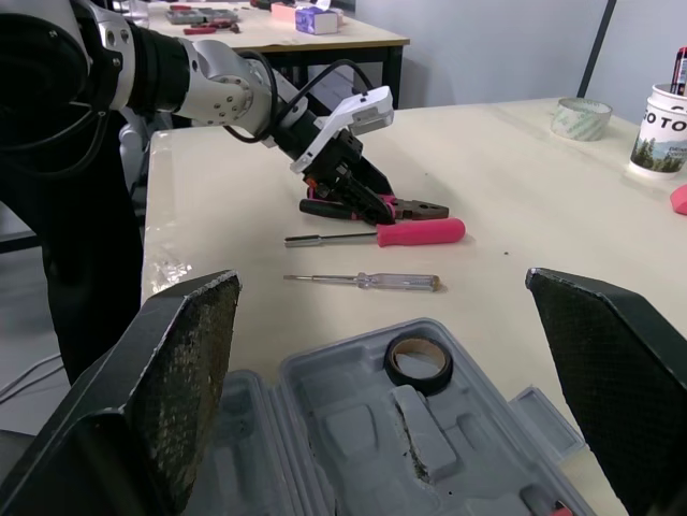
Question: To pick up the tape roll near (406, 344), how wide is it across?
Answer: 1.7 in

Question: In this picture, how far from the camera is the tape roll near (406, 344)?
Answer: 11.5 in

